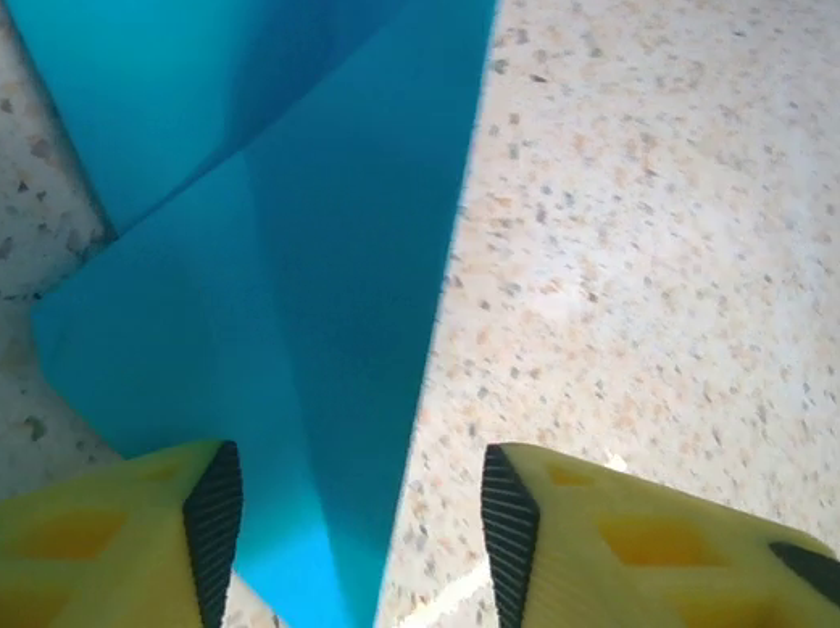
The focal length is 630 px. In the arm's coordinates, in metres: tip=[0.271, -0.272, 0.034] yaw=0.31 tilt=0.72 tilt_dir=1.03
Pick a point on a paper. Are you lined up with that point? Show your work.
Paper: at (253, 33)
Where the gripper would land, going straight down: (302, 435)
Offset right in the picture ~ -0.007 m
Offset up in the picture ~ 0.069 m
Picture right, in the arm's axes = (cos(yaw), sin(yaw)) = (cos(0.31), sin(0.31)) = (0.952, 0.305)
Picture up, in the arm's axes = (-sin(yaw), cos(yaw)) = (-0.305, 0.952)
Move = offset right * picture right + offset up * picture up = -0.007 * (0.952, 0.305) + 0.069 * (-0.305, 0.952) = (-0.028, 0.064) m
Target = tip + move = (0.271, -0.272) + (-0.028, 0.064) = (0.243, -0.208) m
Length of the move = sqrt((-0.028)**2 + 0.064**2) = 0.070 m
Lined up (within 0.02 m)? 0.070 >= 0.02, so no
